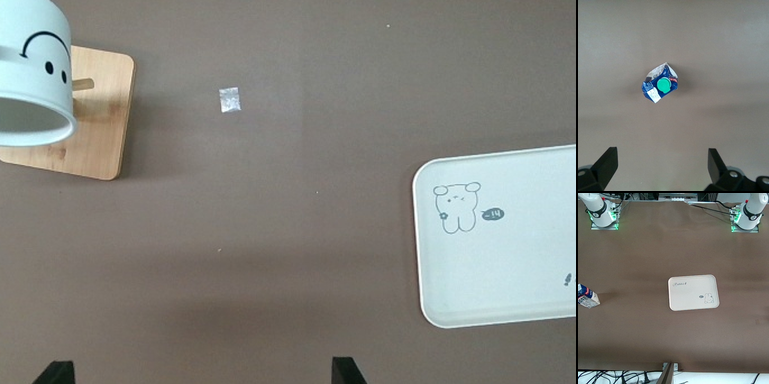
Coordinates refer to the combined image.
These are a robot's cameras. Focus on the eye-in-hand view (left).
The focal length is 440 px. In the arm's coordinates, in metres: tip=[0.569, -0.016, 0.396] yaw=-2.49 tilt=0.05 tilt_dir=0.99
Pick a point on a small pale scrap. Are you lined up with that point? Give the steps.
Small pale scrap: pixel (229, 100)
Going straight down, the gripper lands at: (240, 220)
Offset right in the picture ≈ -0.011 m
Offset up in the picture ≈ 0.153 m
Picture right, in the arm's axes = (cos(yaw), sin(yaw)) = (cos(-2.49), sin(-2.49)) = (-0.795, -0.606)
Picture up, in the arm's axes = (-sin(yaw), cos(yaw)) = (0.606, -0.795)
Move = offset right × picture right + offset up × picture up = -0.011 × (-0.795, -0.606) + 0.153 × (0.606, -0.795) = (0.101, -0.115) m
New position = tip + move = (0.569, -0.016) + (0.101, -0.115) = (0.670, -0.131) m
Distance to move = √(0.101² + (-0.115)²) = 0.153 m
Lined up (within 0.02 m)? 0.153 ≥ 0.02, so no
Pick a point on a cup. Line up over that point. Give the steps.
Cup: pixel (0, 65)
Going straight down, the gripper lands at: (240, 220)
Offset right in the picture ≈ -0.136 m
Offset up in the picture ≈ 0.139 m
Picture right, in the arm's axes = (cos(yaw), sin(yaw)) = (cos(-2.49), sin(-2.49)) = (-0.795, -0.606)
Picture up, in the arm's axes = (-sin(yaw), cos(yaw)) = (0.606, -0.795)
Move = offset right × picture right + offset up × picture up = -0.136 × (-0.795, -0.606) + 0.139 × (0.606, -0.795) = (0.192, -0.028) m
New position = tip + move = (0.569, -0.016) + (0.192, -0.028) = (0.761, -0.044) m
Distance to move = √(0.192² + (-0.028)²) = 0.194 m
Lined up to begin with (within 0.02 m)? 0.194 ≥ 0.02, so no
